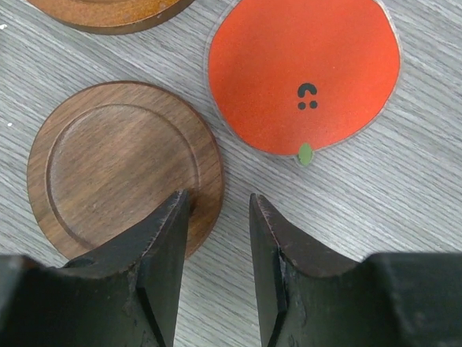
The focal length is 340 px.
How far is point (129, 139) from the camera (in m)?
0.154
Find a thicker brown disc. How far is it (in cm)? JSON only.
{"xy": [109, 3], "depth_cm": 14.6}
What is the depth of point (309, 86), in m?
0.153
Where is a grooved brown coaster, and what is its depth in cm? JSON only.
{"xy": [124, 149], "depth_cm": 15.4}
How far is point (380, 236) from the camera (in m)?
0.158
